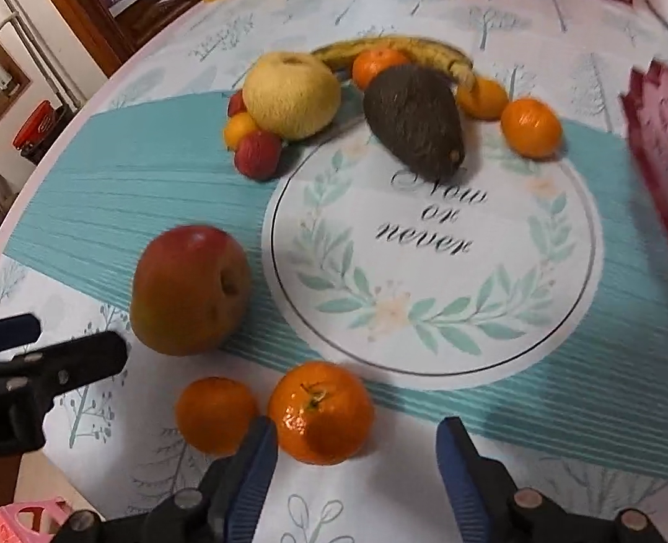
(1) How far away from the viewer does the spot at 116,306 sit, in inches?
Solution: 9.4 inches.
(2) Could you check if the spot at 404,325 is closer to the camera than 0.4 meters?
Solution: Yes.
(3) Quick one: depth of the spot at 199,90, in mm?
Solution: 356 millimeters.
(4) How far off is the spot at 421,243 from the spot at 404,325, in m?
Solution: 0.048 meters.
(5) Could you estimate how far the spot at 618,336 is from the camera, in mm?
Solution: 151 millimeters.
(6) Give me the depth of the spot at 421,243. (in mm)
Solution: 202 millimeters.
